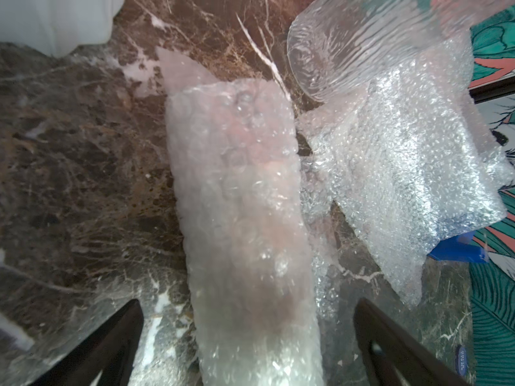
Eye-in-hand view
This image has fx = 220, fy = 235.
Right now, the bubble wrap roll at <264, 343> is 1.0in from the gripper tips.
